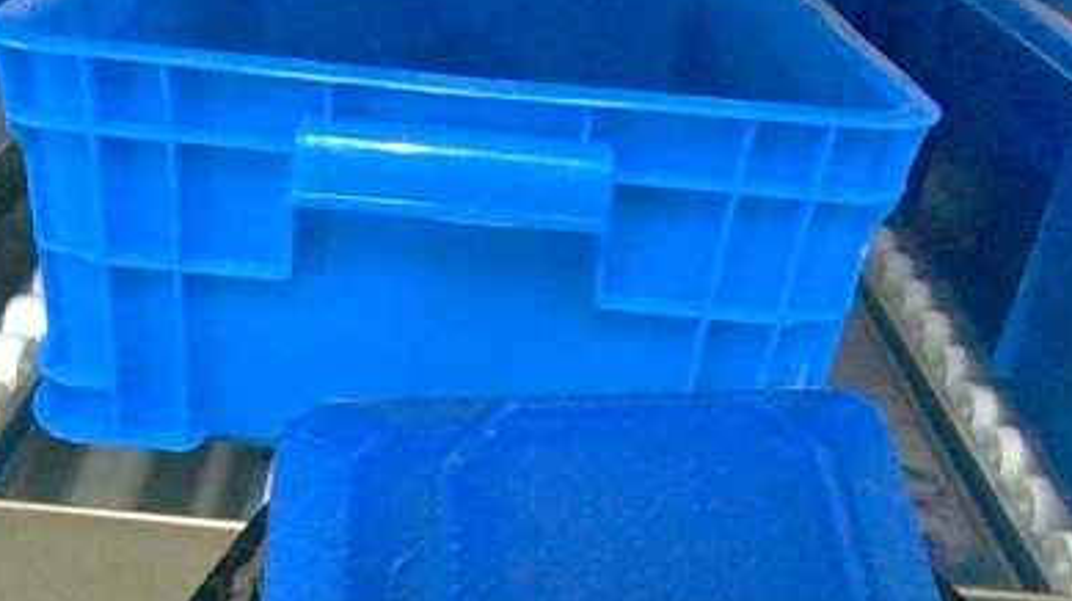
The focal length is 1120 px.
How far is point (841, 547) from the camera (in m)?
0.071
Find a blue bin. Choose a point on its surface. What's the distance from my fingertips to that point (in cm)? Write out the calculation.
Where the fingertips would meet: at (569, 556), depth ≈ 10.0 cm
Blue bin: at (420, 177), depth ≈ 35.9 cm
Forward = object depth - fingertip depth = 35.9 - 10.0 = 25.9 cm
Right of the fingertips ≈ -2.5 cm
Down from the fingertips ≈ -6.3 cm
Straight-line distance = √(forward² + right² + down²) = √(25.9² + (-2.5)² + (-6.3)²) = 26.8 cm
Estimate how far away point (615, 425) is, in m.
0.075
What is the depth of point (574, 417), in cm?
7.6
